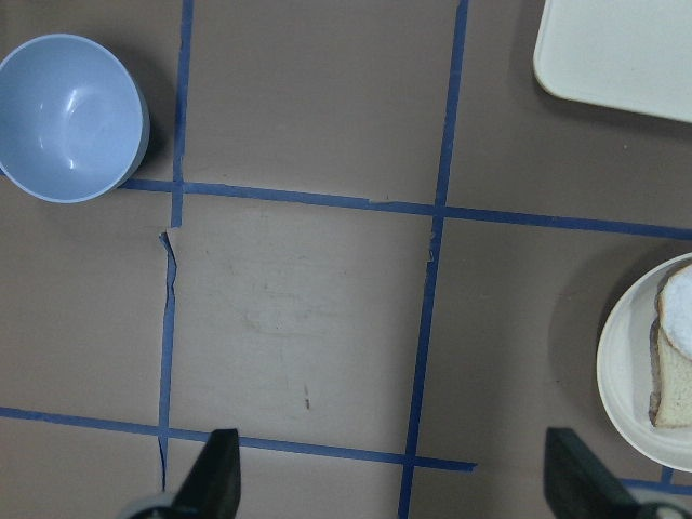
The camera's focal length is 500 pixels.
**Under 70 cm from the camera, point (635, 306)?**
Yep

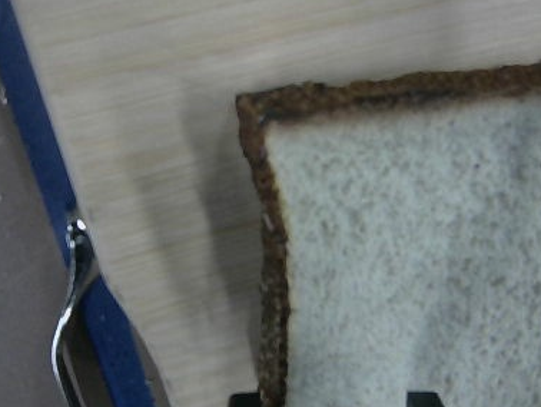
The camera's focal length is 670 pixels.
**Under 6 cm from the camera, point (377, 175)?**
Nope

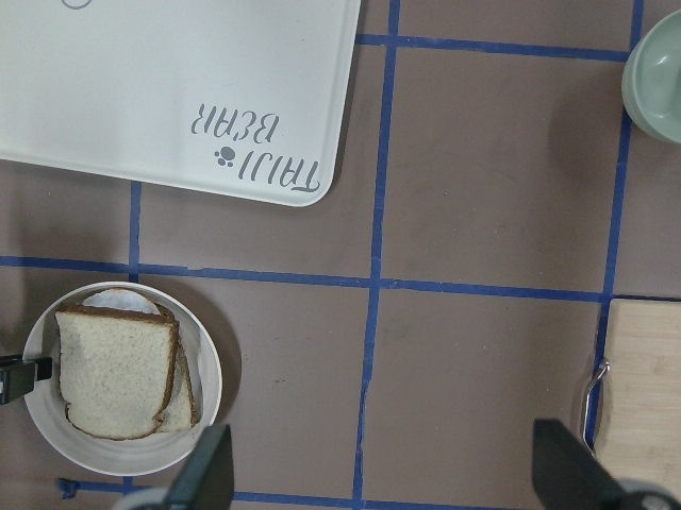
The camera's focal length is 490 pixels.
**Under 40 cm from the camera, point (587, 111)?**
Nope

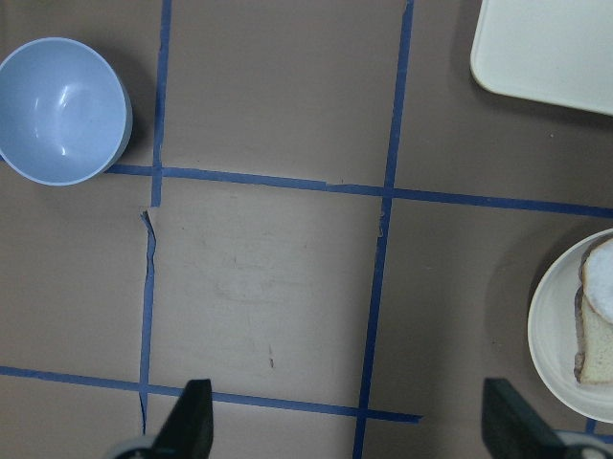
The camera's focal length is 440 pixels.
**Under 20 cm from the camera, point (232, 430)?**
Nope

